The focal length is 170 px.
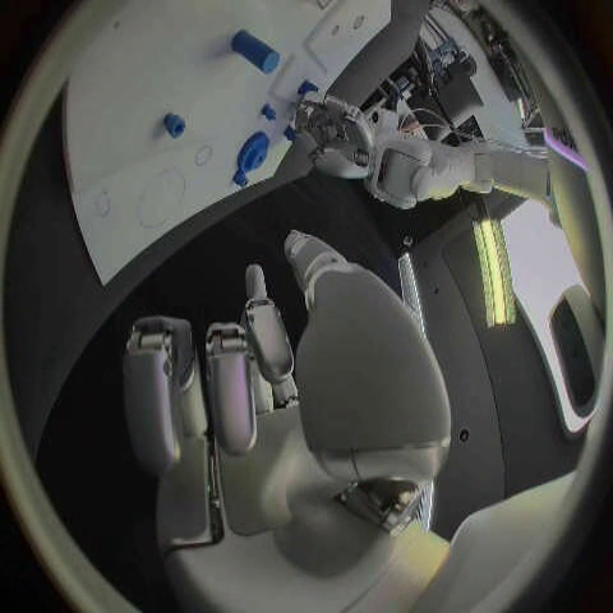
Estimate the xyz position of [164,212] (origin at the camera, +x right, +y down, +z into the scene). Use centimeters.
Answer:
(-16.5, -8.9, 15.6)

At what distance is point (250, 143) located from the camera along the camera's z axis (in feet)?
0.66

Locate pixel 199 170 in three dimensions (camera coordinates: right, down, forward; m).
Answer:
(-0.125, -0.133, 0.164)

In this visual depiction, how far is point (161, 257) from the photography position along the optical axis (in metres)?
0.22

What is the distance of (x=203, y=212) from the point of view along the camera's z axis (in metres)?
0.26

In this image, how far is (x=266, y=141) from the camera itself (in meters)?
0.22

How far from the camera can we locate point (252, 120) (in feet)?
0.57

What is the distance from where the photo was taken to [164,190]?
0.439 feet

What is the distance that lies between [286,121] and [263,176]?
0.440 feet

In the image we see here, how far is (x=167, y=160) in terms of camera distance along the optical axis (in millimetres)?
111

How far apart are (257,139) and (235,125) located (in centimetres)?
5.2

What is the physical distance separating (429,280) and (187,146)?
7.943 feet

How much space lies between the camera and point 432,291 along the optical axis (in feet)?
5.63

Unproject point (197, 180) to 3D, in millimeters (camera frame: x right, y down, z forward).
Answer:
(-133, -128, 174)

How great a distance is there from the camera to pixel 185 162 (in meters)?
0.14
